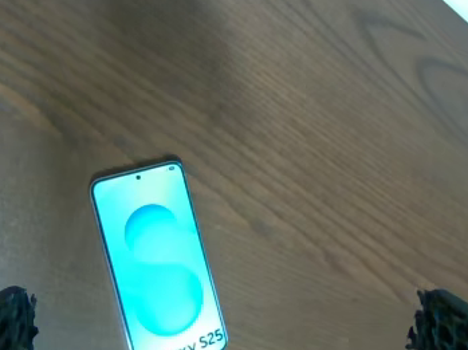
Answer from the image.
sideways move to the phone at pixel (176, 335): 3.3 centimetres to the left
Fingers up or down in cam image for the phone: down
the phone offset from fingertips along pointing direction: 15.1 centimetres
